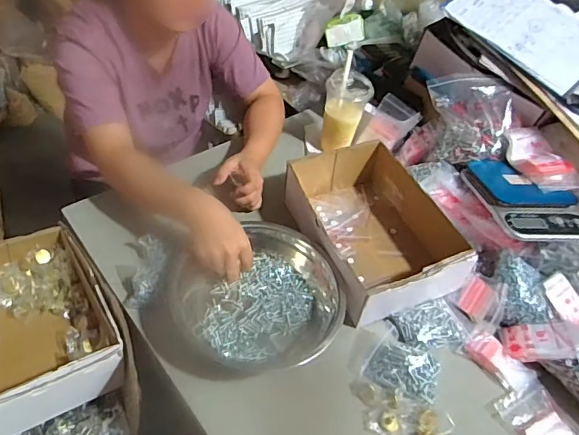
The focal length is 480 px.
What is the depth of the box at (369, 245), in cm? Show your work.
Opposite edges: (336, 151), (422, 303)
Actual size ≈ 30.1 cm
Size in the image = √((422 − 336)² + (303 − 151)²) = 175 px
Depth = focal length × actual size ÷ size in the image = 480 × 30.1 ÷ 175 = 82.6 cm
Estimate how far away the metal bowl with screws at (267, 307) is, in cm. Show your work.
Opposite edges: (166, 297), (344, 297)
Actual size ≈ 27.7 cm
Size in the image = 344 − 166 = 178 px
Depth = focal length × actual size ÷ size in the image = 480 × 27.7 ÷ 178 = 74.7 cm
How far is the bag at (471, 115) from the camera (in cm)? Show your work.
Opposite edges: (466, 76), (466, 163)
Actual size ≈ 16.4 cm
Size in the image = 163 − 76 = 87 px
Depth = focal length × actual size ÷ size in the image = 480 × 16.4 ÷ 87 = 90.5 cm
